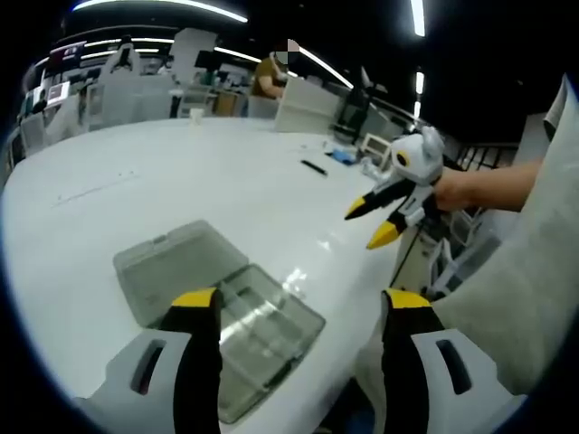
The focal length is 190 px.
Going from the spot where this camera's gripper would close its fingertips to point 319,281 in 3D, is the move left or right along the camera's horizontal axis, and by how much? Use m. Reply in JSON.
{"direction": "right", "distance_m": 0.039}

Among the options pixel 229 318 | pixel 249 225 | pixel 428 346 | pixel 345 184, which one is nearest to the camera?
pixel 428 346

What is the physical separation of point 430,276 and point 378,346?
129.0 centimetres

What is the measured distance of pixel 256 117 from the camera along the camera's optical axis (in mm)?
1353

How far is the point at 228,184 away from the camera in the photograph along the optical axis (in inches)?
17.44

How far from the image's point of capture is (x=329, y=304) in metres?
0.264

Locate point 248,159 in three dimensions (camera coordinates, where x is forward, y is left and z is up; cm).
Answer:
(60.6, 16.2, 16.8)

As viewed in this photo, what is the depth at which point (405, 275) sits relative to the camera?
5.178 ft

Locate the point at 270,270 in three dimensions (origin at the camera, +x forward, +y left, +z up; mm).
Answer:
(285, 42, -93)

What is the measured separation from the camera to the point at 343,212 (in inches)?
20.11

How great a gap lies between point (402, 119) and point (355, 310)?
18.092ft

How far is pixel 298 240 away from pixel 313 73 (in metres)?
5.145

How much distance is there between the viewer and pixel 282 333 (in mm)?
206

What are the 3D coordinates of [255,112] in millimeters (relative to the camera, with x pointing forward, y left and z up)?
(1341, 327, 762)

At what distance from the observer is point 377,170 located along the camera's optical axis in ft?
3.386

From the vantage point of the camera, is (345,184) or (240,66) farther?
(240,66)

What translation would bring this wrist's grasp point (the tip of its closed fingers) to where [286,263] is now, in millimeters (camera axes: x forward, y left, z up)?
(183, 16, -37)

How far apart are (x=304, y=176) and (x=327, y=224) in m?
0.244

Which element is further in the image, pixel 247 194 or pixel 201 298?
pixel 247 194

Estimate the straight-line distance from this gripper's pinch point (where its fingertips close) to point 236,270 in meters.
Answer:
0.117

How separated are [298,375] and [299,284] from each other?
5.63 inches

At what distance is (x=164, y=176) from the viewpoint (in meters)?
0.381

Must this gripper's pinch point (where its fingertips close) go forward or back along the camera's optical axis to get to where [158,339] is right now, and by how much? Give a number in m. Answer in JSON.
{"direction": "back", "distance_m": 0.079}

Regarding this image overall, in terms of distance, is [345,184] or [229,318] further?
[345,184]

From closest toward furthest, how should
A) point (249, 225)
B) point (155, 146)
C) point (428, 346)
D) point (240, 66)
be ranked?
1. point (428, 346)
2. point (249, 225)
3. point (155, 146)
4. point (240, 66)

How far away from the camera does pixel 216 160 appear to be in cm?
53.3

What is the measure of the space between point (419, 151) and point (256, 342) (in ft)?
1.084
